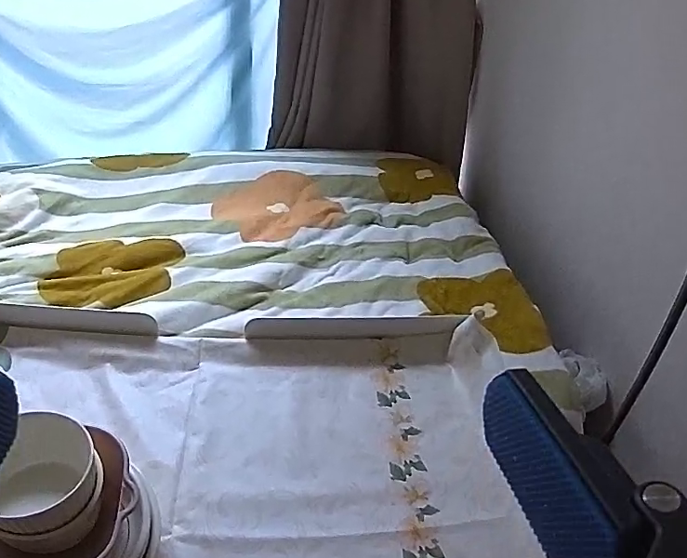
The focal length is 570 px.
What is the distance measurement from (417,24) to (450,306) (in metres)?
0.870

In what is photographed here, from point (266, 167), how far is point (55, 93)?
2.549 feet

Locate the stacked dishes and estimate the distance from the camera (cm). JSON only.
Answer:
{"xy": [59, 520], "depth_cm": 33.5}

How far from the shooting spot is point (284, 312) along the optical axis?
1.011m

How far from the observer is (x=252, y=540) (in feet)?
1.459

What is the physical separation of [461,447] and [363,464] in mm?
102

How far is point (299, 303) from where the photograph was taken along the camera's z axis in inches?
40.73

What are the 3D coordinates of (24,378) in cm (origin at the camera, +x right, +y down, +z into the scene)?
(-35.3, 12.1, 56.6)

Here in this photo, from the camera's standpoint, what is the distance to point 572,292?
3.718 ft

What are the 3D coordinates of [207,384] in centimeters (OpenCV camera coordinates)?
(-14.3, 11.6, 59.8)

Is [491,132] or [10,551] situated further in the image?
[491,132]

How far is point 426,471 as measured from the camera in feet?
1.718

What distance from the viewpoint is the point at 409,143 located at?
5.578ft

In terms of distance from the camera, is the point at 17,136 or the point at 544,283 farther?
the point at 17,136

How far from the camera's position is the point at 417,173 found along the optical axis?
1479 millimetres

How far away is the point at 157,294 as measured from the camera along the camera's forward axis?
1002 mm

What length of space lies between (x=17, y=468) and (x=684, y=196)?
920mm

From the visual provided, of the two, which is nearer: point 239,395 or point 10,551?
point 10,551
